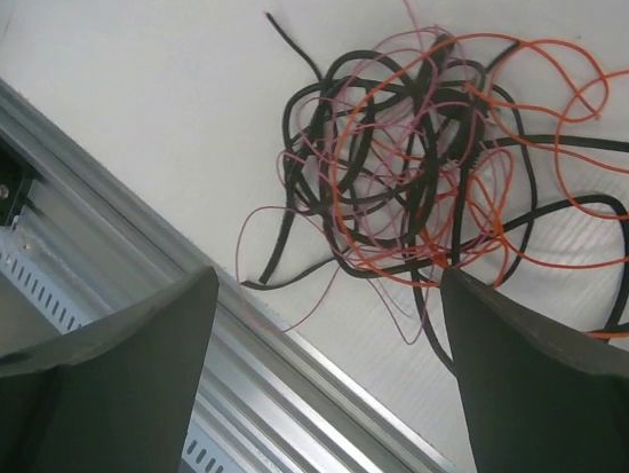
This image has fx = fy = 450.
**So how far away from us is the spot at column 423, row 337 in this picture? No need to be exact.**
Roughly 30 cm.

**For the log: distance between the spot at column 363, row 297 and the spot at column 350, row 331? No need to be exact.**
Roughly 3 cm.

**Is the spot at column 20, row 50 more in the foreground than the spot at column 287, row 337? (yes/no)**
No.

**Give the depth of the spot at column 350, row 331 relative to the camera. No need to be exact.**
Roughly 32 cm.

